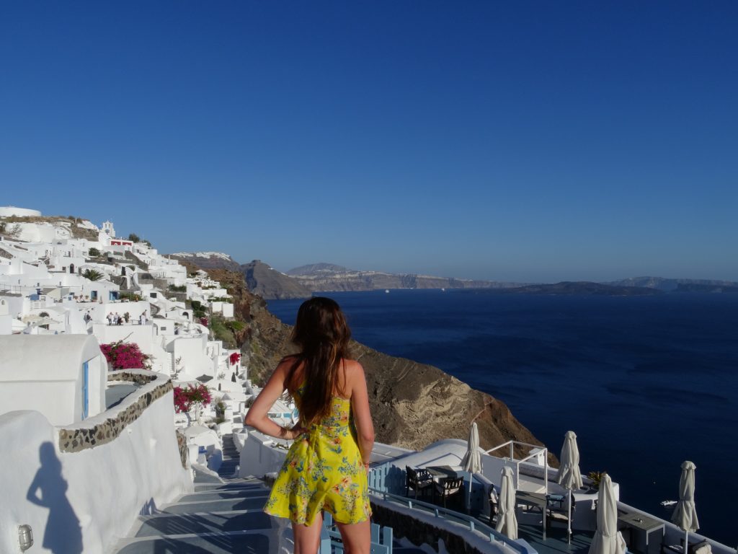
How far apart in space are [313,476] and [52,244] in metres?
40.5

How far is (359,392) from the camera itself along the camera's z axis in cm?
258

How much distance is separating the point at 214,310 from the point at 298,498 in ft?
116

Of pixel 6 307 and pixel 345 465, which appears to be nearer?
pixel 345 465

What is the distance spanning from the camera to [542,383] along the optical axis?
44844 mm

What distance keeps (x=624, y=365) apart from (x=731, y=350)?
18.7 m

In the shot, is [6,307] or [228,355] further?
[228,355]

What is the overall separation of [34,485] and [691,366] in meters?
59.5

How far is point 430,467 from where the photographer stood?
10164mm

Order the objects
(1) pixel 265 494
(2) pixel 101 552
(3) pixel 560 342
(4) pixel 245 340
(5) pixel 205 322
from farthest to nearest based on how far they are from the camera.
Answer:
(3) pixel 560 342 > (4) pixel 245 340 > (5) pixel 205 322 > (1) pixel 265 494 > (2) pixel 101 552

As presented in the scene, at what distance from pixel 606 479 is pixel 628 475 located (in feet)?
71.3

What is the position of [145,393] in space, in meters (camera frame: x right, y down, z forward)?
(-2.94, 1.53, 7.01)

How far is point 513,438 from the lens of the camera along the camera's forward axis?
2878cm

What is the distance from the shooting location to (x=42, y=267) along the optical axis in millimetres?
26500

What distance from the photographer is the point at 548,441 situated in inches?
1195

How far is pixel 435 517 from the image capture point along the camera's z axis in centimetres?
690

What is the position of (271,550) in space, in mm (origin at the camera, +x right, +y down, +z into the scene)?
(-849, 2372, 4641)

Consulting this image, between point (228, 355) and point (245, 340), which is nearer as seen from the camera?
point (228, 355)

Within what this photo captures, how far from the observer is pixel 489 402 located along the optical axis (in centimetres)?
3025

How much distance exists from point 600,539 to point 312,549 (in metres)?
5.35

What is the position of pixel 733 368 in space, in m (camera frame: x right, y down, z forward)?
(34.73, 8.69, 50.88)

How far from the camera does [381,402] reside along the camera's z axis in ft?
98.6

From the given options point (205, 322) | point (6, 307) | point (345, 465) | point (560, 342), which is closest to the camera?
point (345, 465)
